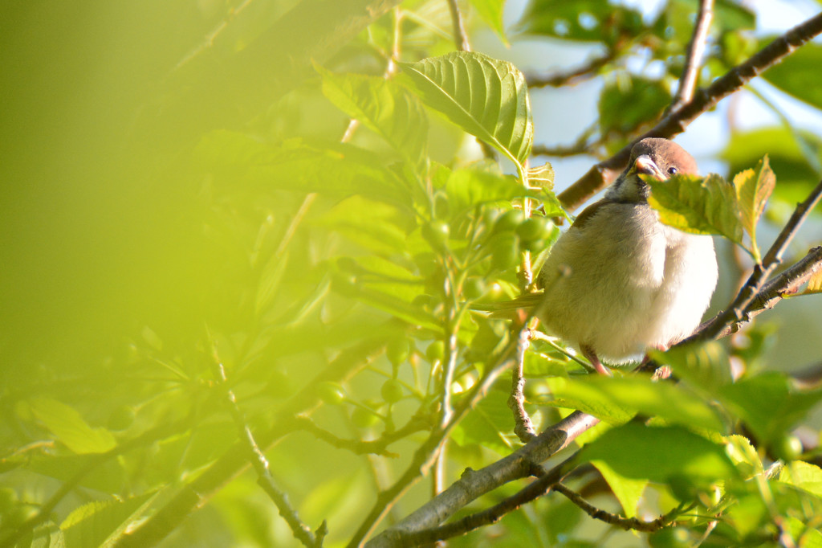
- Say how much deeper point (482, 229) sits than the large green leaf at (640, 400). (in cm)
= 8.7
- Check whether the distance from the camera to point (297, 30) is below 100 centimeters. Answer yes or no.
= yes
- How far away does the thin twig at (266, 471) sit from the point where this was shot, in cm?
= 36.4
